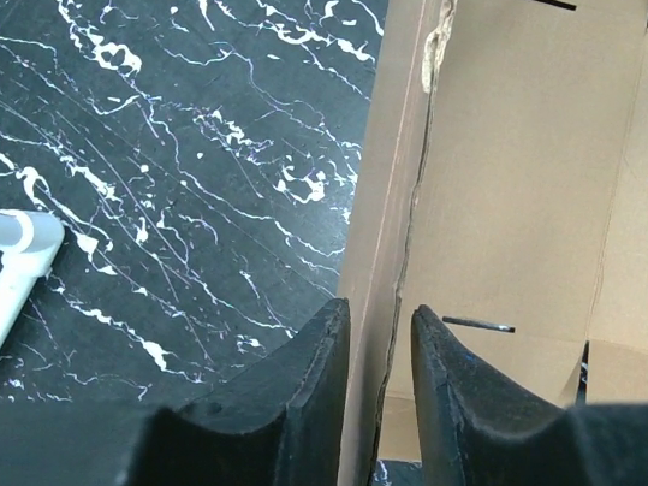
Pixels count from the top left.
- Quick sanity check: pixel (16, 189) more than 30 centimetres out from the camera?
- yes
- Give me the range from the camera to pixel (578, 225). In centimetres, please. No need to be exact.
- Roughly 39 centimetres.
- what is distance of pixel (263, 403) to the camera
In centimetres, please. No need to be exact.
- It's roughly 8 centimetres from the lens.
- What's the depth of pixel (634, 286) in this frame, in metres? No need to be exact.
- Its depth is about 0.38 metres.
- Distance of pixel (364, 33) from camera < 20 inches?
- yes
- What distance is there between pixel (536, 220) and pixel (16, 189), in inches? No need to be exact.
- About 17 inches.
